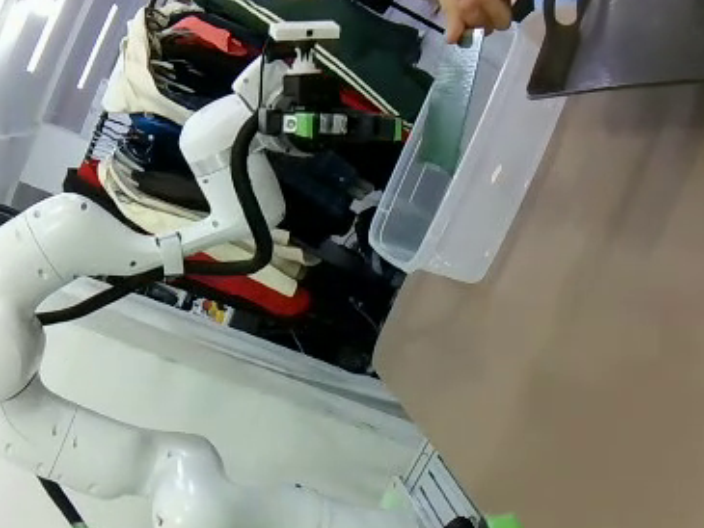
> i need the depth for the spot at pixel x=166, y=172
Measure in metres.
Roughly 1.96 m.
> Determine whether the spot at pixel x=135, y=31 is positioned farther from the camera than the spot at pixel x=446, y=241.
Yes.
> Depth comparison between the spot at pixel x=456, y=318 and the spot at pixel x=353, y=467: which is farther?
The spot at pixel x=353, y=467.
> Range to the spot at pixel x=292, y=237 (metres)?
Roughly 2.11 m.
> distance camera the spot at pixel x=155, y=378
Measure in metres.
Roughly 1.91 m.
